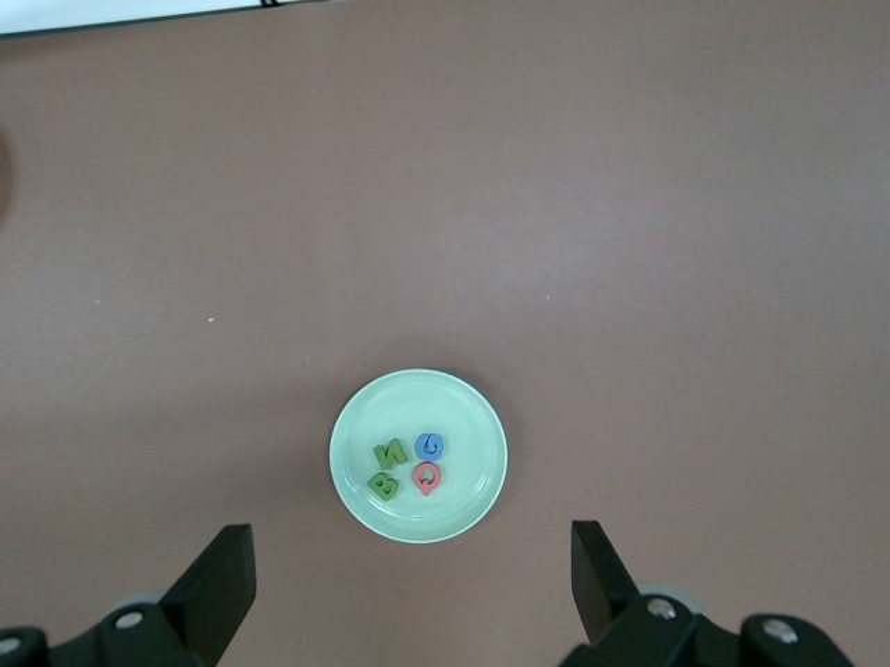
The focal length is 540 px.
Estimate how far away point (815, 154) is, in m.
0.60
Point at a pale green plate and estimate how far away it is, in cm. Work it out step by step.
Pixel: (406, 403)
Edge pixels: (330, 456), (506, 456)
Apparent size = 506 − 330 = 176 px
True size ≈ 19.8 cm
Depth = focal length × true size ÷ apparent size = 540 × 19.8 ÷ 176 = 60.8 cm
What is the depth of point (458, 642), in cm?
63.9
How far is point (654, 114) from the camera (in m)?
0.60
